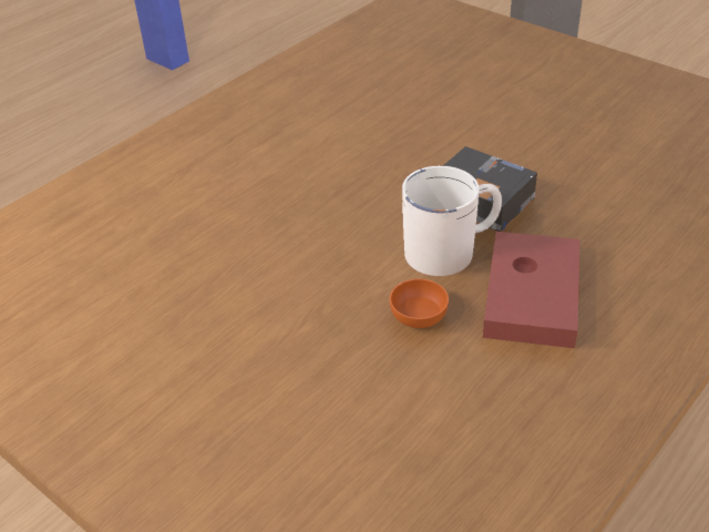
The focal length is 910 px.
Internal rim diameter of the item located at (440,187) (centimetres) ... 8.2
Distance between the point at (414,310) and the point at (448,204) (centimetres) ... 15.4
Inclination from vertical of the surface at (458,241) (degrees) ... 2
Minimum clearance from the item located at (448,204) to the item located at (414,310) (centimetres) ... 3.3
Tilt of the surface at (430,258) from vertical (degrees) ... 2
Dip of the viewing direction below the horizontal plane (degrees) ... 41
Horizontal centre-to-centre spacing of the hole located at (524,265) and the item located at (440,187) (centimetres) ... 11.0
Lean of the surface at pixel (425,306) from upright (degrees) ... 90
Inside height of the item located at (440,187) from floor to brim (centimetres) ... 9.5
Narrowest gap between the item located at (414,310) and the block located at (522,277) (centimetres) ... 4.1
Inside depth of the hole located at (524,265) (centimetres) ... 1.0
